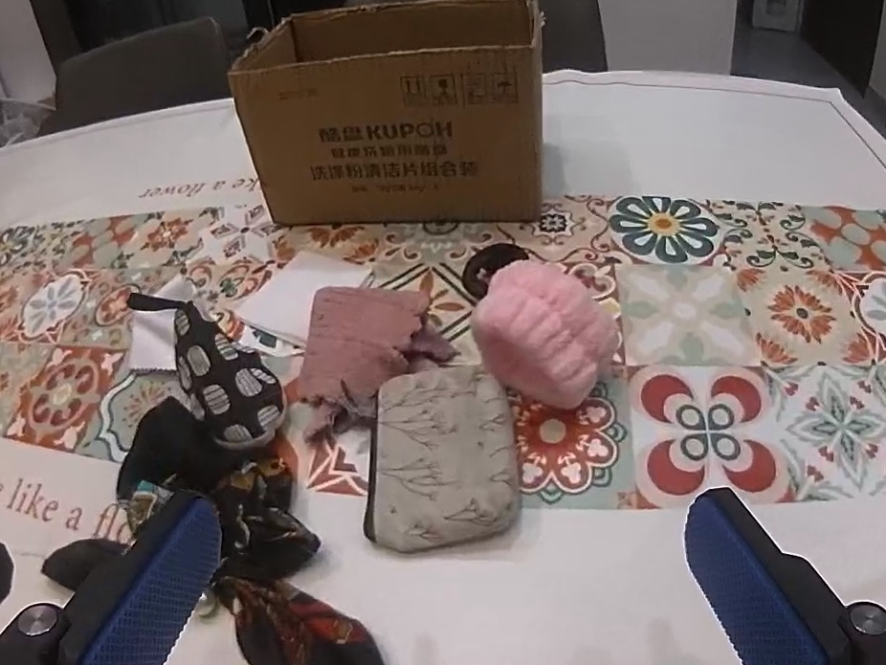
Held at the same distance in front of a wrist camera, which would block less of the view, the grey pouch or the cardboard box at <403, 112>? the grey pouch
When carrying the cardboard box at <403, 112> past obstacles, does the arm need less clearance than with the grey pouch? no
